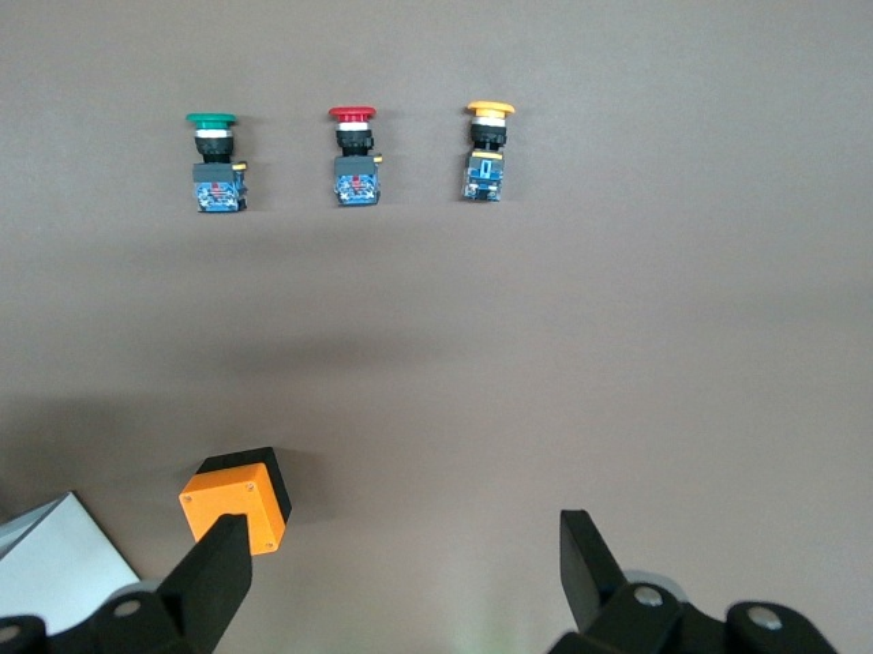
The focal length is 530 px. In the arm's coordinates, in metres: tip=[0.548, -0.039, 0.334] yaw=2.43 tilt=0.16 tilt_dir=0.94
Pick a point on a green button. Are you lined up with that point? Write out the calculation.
Green button: at (213, 164)
Going straight down, the gripper lands at: (419, 293)
Offset right in the image: about -0.164 m
Offset up in the image: about 0.116 m
Image right, in the arm's axes = (cos(yaw), sin(yaw)) = (cos(2.43), sin(2.43)) = (-0.757, 0.653)
Image up, in the arm's axes = (-sin(yaw), cos(yaw)) = (-0.653, -0.757)
Move = offset right * image right + offset up * image up = -0.164 * (-0.757, 0.653) + 0.116 * (-0.653, -0.757) = (0.048, -0.195) m
New position = tip + move = (0.548, -0.039) + (0.048, -0.195) = (0.596, -0.234) m
Length of the move = sqrt(0.048^2 + (-0.195)^2) = 0.201 m
Lined up (within 0.02 m)? 0.201 >= 0.02, so no
